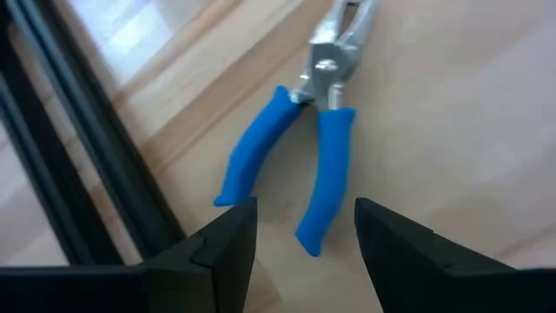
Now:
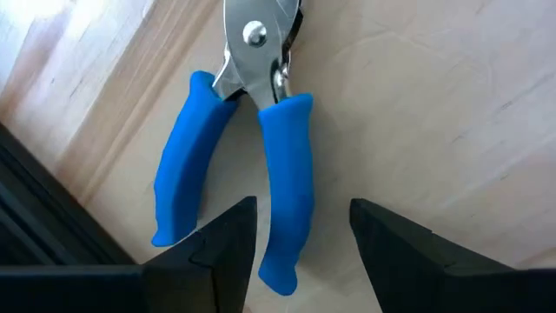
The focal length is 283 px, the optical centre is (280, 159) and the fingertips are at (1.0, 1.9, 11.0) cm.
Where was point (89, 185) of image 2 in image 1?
[165, 162]
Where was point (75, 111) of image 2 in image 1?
[175, 104]
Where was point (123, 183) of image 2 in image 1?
[195, 163]
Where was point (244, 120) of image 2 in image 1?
[302, 125]
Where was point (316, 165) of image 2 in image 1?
[351, 164]
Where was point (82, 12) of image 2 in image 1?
[202, 44]
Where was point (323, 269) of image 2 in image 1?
[340, 251]
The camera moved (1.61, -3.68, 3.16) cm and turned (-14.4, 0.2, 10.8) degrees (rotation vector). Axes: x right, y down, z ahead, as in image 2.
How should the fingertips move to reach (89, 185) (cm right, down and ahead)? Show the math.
In image 1: (165, 162)
Lens distortion: small
With the camera's turn undone = (165, 162) rotated by (14.4, -0.2, -10.8) degrees = (157, 112)
Disparity in y = 112 - 185 = -73 px
Pixels from centre = 112 - 159 = -47 px
Depth = (focal length * move down - pixels from centre * move ahead) / disparity = (283 * (-3.68) - (-47) * 3.16) / (-73) = (-1041.44 - (-148.52)) / (-73) = -892.92 / (-73) = 12.2 cm
Right of the camera = (x - centre x) * depth / focal length = (89 - 280) * 12.2 / 283 = -8.2 cm
Down from the camera = (y - centre y) * depth / focal length = (185 - 159) * 12.2 / 283 = 1.1 cm
From the fingertips = (right, down, depth) - fingertips = (-8.2, 1.1, 12.2) - (1.0, 1.9, 11.0) = (-9.2, -0.8, 1.2) cm
Would closing now pinch that exact spot? no
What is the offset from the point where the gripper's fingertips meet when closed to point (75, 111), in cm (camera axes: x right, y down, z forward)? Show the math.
In image 1: (175, 104)
Lens distortion: small
With the camera's turn undone = (175, 104) rotated by (14.4, -0.2, -10.8) degrees = (150, 48)
Disparity in x = 150 - 75 = 75 px
Pixels from centre = 150 - 280 = -130 px
Depth = (focal length * move right - pixels from centre * move ahead) / disparity = (283 * 1.61 - (-130) * 3.16) / 75 = (455.63 - (-410.8)) / 75 = 866.43 / 75 = 11.6 cm
Right of the camera ~ -8.6 cm
Down from the camera ~ -2.0 cm
From the fingertips = (right, down, depth) - fingertips = (-8.6, -2.0, 11.6) - (1.0, 1.9, 11.0) = (-9.6, -3.9, 0.6) cm
Would closing now pinch that exact spot? no
